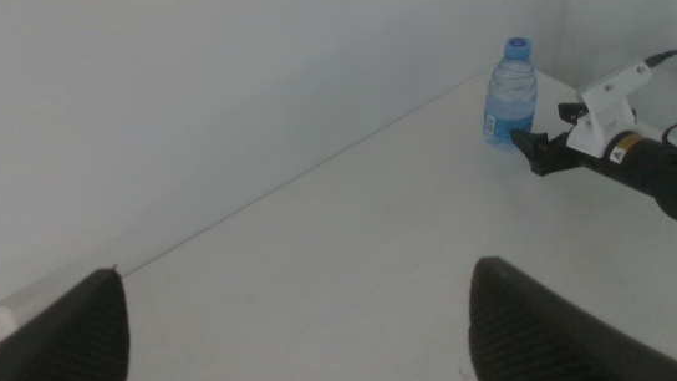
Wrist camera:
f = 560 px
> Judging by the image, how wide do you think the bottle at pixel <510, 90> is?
About 6.3 centimetres, judging by the image.
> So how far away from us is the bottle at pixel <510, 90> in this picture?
I'd say 74.6 centimetres.
